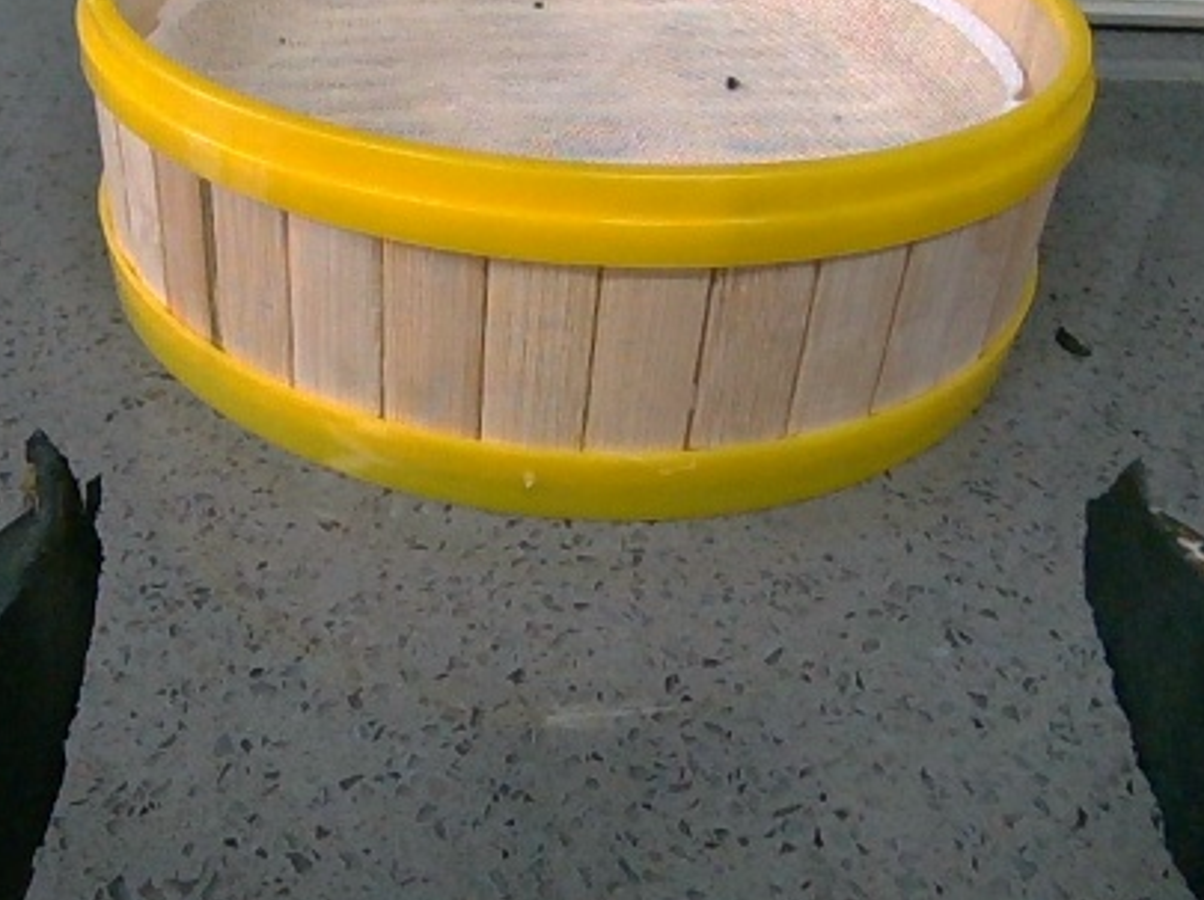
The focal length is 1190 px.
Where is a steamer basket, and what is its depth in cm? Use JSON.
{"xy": [480, 328], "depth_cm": 19.3}
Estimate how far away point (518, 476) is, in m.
0.206
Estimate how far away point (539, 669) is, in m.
0.182
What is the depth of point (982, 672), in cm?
18.4
